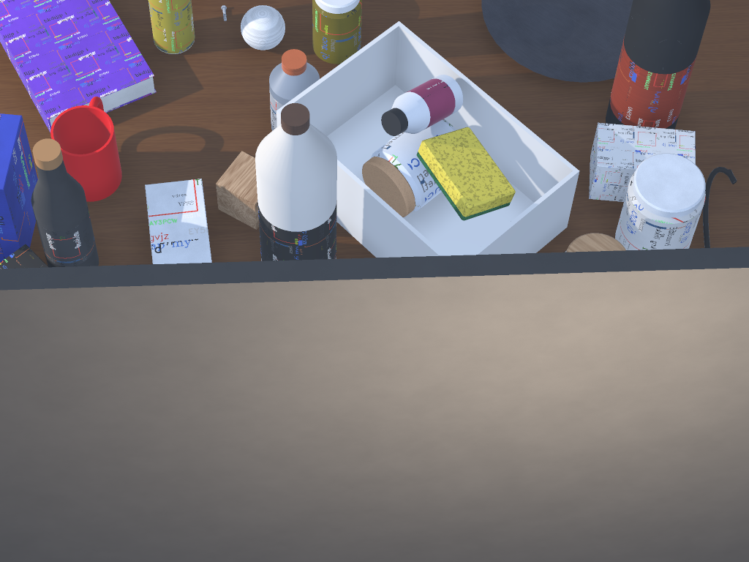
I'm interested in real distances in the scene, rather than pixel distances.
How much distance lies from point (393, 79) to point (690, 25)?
40.4 cm

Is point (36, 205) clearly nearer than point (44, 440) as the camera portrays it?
No

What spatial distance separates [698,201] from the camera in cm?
195.6

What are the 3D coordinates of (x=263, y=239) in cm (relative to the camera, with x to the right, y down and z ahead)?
(-12.5, -4.7, 194.9)

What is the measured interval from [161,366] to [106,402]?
0.083 meters

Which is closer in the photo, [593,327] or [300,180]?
[593,327]

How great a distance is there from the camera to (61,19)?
2.193 meters

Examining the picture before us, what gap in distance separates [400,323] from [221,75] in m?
0.829

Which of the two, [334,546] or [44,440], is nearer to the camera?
[44,440]

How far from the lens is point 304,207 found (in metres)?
1.854

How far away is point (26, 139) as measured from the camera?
199.0 cm

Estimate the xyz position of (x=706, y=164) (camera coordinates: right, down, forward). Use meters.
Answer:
(0.414, -0.145, 2.144)

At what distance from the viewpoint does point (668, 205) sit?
195.1 cm

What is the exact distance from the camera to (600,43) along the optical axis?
2233mm

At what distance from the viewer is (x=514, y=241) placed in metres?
1.985

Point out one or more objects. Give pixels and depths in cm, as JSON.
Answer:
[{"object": "bottle", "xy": [297, 190], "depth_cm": 182.6}, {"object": "block", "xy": [240, 190], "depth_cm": 203.9}]

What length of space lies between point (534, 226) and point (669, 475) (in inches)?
14.97

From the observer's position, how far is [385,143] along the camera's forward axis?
2145mm
